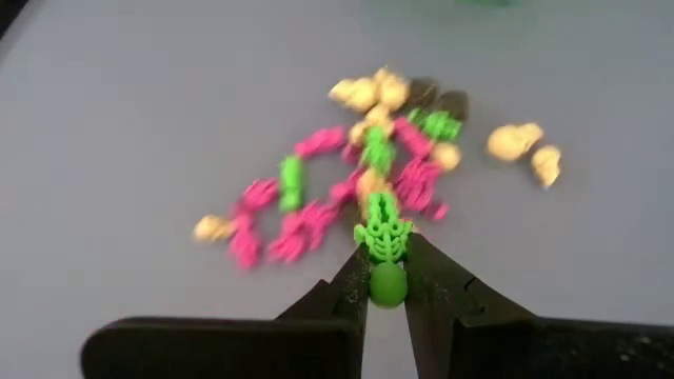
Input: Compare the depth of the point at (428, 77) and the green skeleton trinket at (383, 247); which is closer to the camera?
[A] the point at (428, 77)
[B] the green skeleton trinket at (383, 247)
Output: B
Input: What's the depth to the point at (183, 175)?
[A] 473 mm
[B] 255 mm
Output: B
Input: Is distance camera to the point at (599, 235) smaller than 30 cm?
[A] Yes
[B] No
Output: A
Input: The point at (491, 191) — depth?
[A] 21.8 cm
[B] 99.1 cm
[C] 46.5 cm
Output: A
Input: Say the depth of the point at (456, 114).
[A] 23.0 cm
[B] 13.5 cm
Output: A
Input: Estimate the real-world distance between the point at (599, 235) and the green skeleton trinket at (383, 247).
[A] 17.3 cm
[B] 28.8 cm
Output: A
